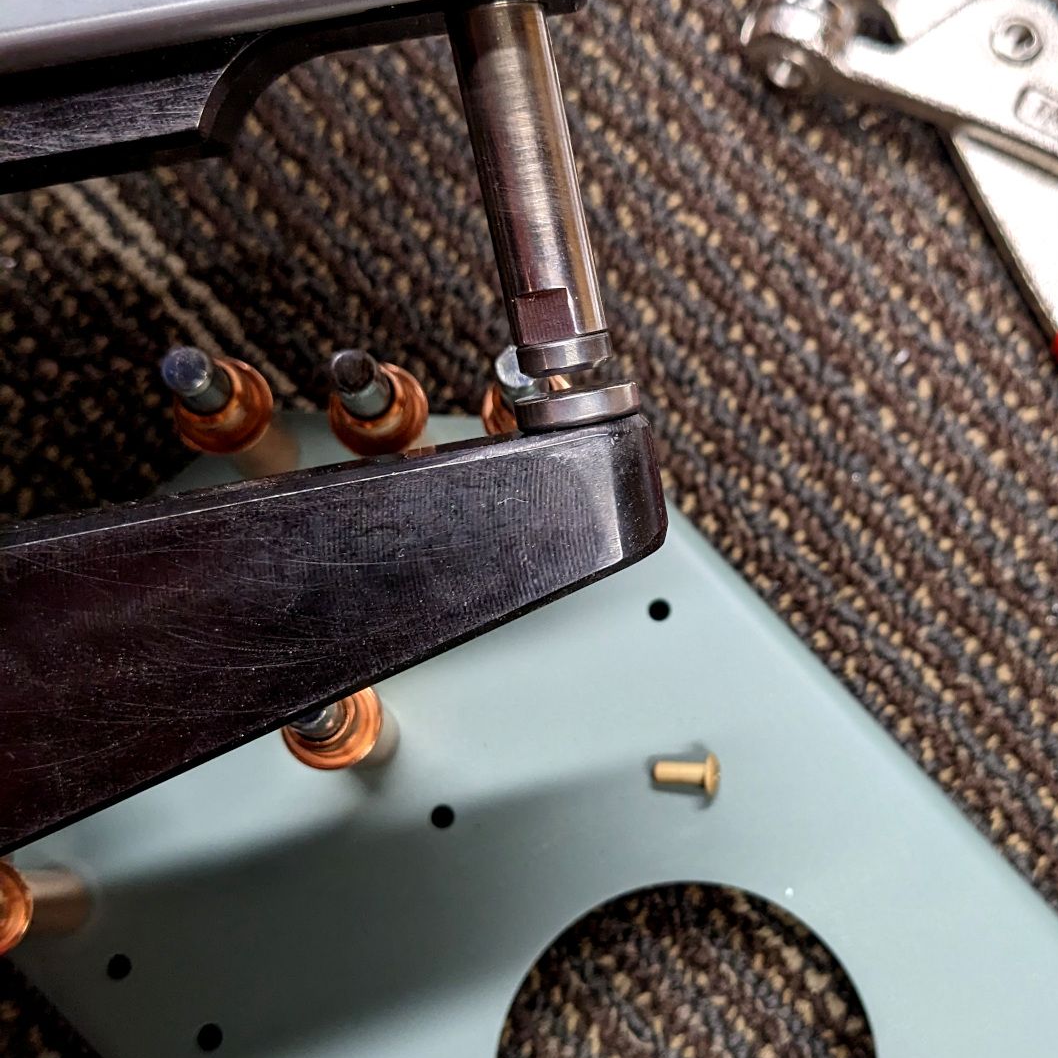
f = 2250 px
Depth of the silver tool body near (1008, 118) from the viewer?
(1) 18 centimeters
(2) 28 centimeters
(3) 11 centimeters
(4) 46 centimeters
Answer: (2) 28 centimeters
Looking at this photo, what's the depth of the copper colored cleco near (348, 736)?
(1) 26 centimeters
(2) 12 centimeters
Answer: (1) 26 centimeters
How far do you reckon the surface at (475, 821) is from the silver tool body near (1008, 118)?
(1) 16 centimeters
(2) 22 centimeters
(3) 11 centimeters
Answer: (3) 11 centimeters
